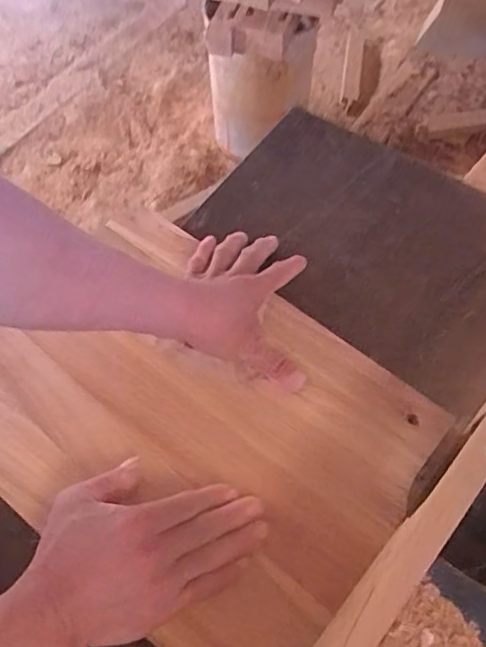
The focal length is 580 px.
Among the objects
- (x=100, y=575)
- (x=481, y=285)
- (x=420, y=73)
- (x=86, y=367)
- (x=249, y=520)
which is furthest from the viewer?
(x=420, y=73)

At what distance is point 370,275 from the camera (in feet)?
1.98

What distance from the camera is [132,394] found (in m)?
0.49

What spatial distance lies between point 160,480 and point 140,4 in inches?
96.14

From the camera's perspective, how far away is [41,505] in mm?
440

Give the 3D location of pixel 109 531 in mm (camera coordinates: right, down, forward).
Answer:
(-90, 141, 376)

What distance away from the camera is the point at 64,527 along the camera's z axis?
0.38 metres

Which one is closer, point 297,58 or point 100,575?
point 100,575

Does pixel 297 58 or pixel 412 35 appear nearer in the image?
pixel 297 58

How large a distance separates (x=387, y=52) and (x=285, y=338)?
2079mm

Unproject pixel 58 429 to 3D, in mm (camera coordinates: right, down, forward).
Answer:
(-153, 90, 473)

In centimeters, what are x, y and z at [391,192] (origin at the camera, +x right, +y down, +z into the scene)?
(16.4, -14.1, 65.6)

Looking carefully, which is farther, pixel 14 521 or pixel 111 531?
pixel 14 521

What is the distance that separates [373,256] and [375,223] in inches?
1.76

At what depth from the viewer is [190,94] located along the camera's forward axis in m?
1.97

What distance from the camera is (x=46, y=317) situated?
14.19 inches

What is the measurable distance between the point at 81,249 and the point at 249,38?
4.026ft

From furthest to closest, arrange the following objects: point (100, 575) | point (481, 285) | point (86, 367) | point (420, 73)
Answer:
point (420, 73) > point (481, 285) > point (86, 367) > point (100, 575)

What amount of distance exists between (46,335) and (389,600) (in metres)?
0.36

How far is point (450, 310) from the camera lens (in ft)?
1.89

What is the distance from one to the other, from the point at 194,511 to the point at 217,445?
0.226 ft

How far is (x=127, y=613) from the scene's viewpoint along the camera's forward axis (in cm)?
36.7

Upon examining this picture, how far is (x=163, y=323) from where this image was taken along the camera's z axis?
1.426 feet
